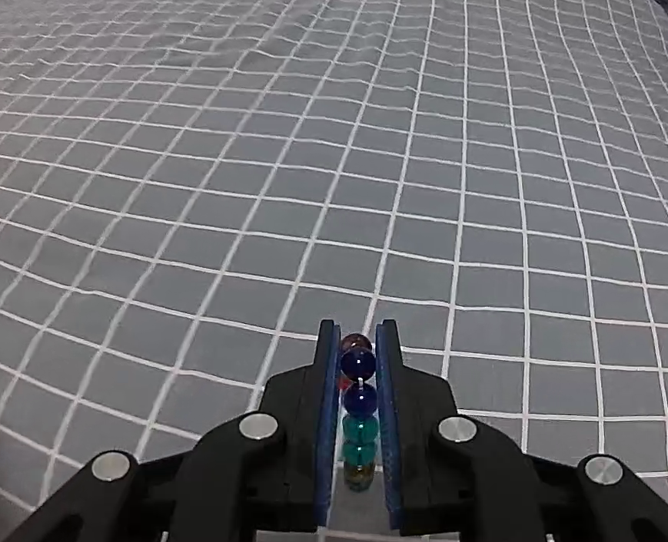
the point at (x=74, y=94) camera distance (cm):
43.9
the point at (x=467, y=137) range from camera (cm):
40.7
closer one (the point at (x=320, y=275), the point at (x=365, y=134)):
point at (x=320, y=275)
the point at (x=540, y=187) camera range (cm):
36.6
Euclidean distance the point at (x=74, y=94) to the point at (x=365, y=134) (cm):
32.6
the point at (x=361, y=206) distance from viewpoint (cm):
34.4
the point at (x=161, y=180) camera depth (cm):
35.6
